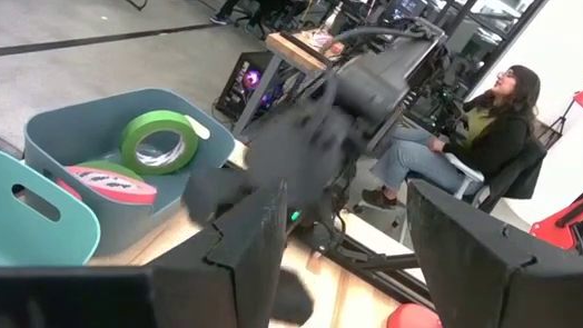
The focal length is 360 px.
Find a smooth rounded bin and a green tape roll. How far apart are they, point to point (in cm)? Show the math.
Smooth rounded bin: at (72, 133), depth ≈ 50.3 cm
Green tape roll: at (156, 121), depth ≈ 55.8 cm
Offset in the image plane ≈ 9.6 cm
Depth offset = 55.8 − 50.3 = 5.5 cm
Straight-line distance = √(offset in the image plane² + depth offset²) = √(9.6² + 5.5²) = 11.1 cm
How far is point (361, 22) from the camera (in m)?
2.303
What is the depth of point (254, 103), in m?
2.009
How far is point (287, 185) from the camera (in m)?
0.252
